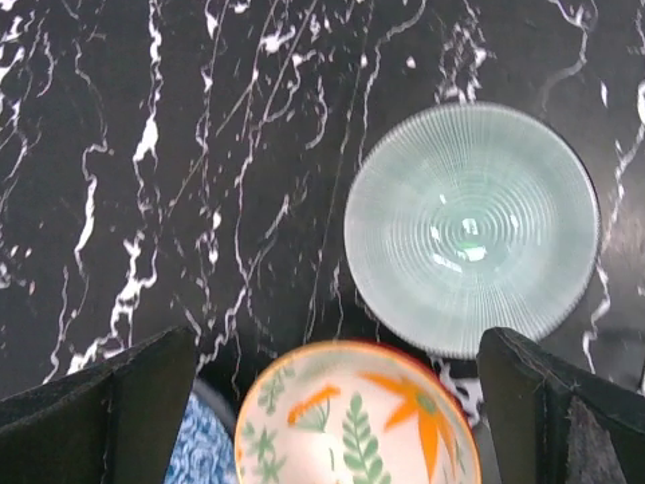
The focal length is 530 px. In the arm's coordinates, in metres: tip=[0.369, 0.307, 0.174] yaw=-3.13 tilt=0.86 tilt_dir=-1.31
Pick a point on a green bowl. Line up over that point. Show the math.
Green bowl: pixel (474, 215)
Spot straight below the gripper: (403, 301)
Error right in the picture ≈ 0.030 m
Error up in the picture ≈ 0.042 m
Picture right, in the arm's axes = (cos(yaw), sin(yaw)) = (cos(-3.13), sin(-3.13)) = (-1.000, -0.012)
Picture up, in the arm's axes = (-sin(yaw), cos(yaw)) = (0.012, -1.000)
Move = error right × picture right + error up × picture up = 0.030 × (-1.000, -0.012) + 0.042 × (0.012, -1.000) = (-0.029, -0.042) m
Goal = tip + move = (0.369, 0.307) + (-0.029, -0.042) = (0.340, 0.265) m
Distance to move = √((-0.029)² + (-0.042)²) = 0.051 m
Lined up before the move (within 0.02 m)? 0.051 ≥ 0.02, so no
